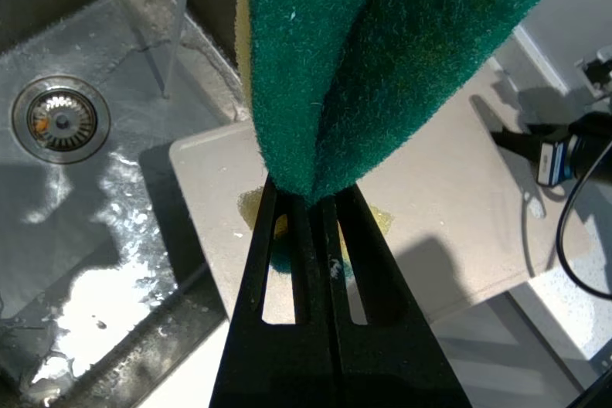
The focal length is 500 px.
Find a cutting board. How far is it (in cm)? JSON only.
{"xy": [471, 231], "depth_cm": 48.0}
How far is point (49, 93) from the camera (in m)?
0.63
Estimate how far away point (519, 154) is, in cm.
50.7
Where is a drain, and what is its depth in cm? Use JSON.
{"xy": [59, 107], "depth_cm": 62.9}
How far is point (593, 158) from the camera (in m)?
0.44
